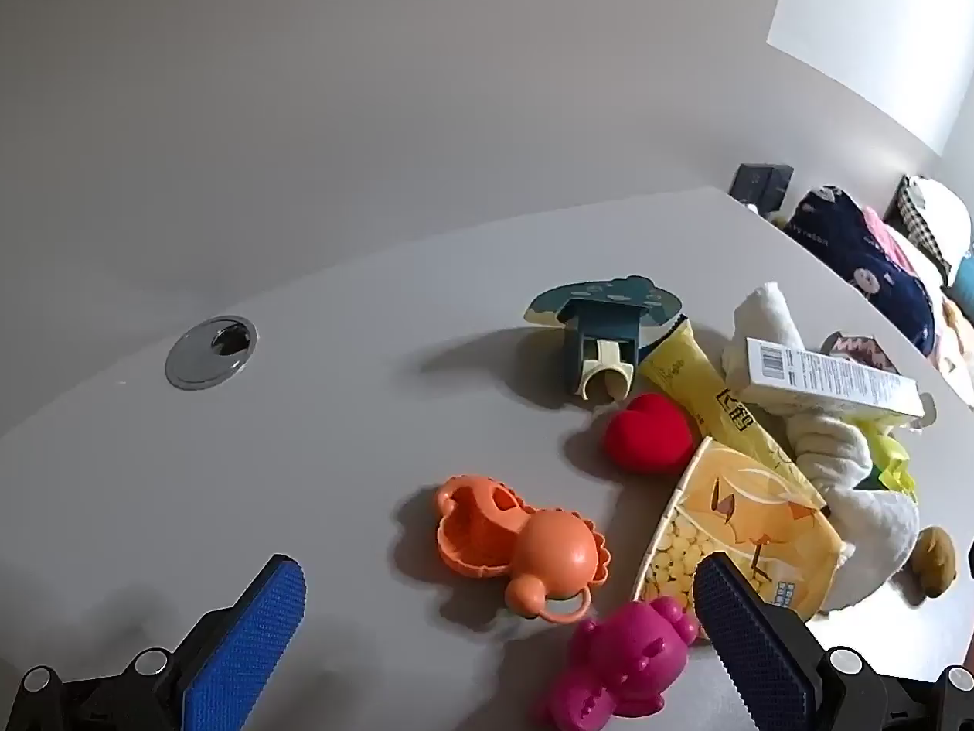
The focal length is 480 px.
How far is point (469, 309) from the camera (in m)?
0.297
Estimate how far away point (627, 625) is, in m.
0.155
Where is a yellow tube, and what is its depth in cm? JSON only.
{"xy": [678, 365], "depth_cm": 25.0}
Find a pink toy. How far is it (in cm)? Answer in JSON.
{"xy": [622, 659], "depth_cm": 14.6}
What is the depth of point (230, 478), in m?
0.209
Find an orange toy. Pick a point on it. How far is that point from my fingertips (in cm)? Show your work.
Where the fingertips would meet: pixel (500, 561), depth ≈ 13.1 cm
Orange toy: pixel (553, 554), depth ≈ 17.8 cm
Ahead = object depth − fingertip depth = 17.8 − 13.1 = 4.7 cm
Right of the fingertips ≈ 2.0 cm
Down from the fingertips ≈ 1.0 cm
Distance = √(ahead² + right² + down²) = √(4.7² + 2.0² + 1.0²) = 5.2 cm
